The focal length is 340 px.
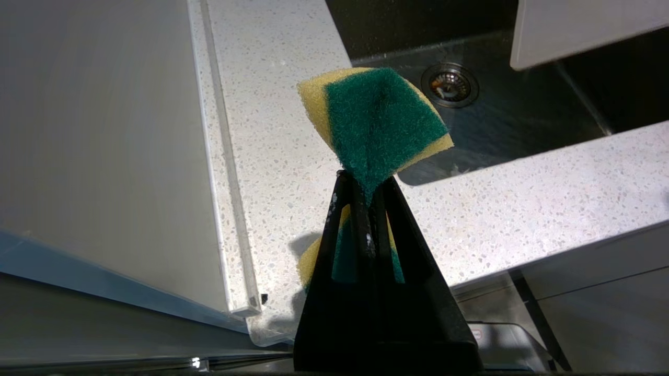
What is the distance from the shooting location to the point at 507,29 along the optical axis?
74.1cm

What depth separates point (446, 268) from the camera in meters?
0.295

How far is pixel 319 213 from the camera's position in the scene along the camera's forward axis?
321 mm

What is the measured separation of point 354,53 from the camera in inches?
26.82
